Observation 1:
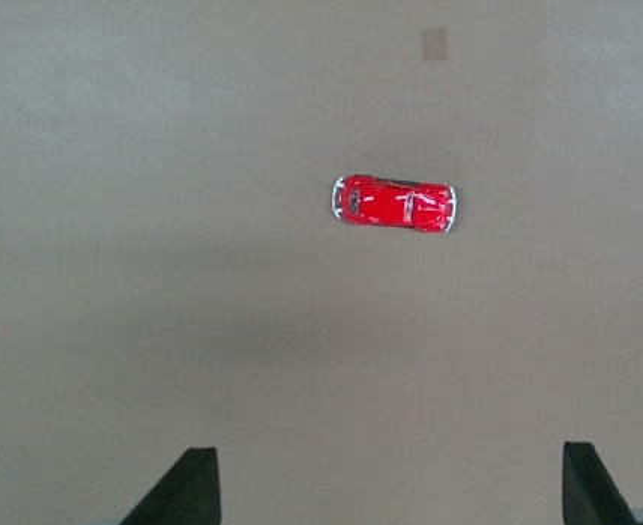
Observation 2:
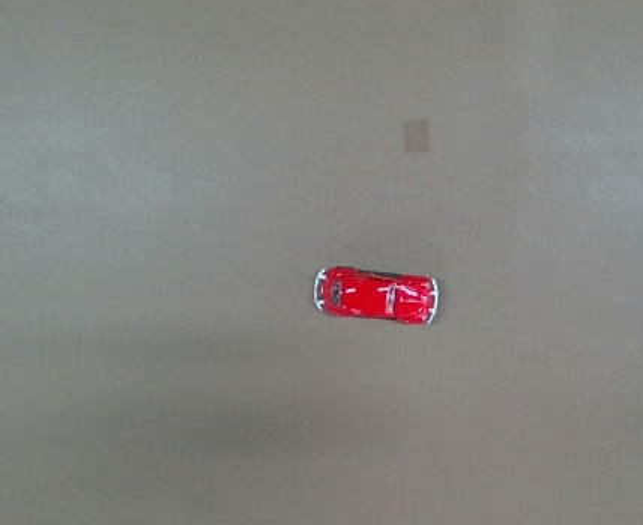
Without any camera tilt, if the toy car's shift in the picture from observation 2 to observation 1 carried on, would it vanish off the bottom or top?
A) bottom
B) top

B) top

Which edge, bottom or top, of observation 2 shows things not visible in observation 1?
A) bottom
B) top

B) top

